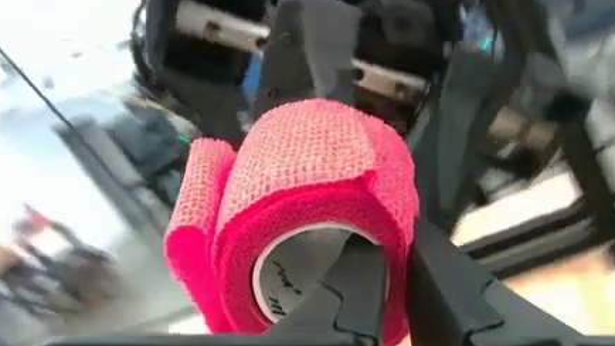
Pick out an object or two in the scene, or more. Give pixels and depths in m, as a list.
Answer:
- bandage roll (301,211): 0.092 m

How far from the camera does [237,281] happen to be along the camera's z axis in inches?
3.82

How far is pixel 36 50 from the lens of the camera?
4066mm

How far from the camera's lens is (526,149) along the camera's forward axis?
20.8cm

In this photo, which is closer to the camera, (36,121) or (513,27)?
(513,27)

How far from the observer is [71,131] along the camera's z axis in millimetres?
4331

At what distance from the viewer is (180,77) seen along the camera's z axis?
200 millimetres

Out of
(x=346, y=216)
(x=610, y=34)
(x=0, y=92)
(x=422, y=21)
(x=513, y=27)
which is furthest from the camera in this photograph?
(x=0, y=92)

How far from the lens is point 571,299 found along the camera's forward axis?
433 mm

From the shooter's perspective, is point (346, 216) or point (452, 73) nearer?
point (346, 216)

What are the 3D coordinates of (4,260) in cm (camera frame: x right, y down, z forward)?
(-256.8, 74.3, 418.1)

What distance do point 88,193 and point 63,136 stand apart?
0.554 metres

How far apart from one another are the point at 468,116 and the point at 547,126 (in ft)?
0.211

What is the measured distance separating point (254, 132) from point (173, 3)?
9.5 centimetres

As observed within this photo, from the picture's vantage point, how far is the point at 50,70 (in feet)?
13.653

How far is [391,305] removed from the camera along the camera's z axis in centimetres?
9.4

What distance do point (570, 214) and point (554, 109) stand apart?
1.262 ft

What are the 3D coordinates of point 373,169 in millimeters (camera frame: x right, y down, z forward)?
(14, -1, 93)
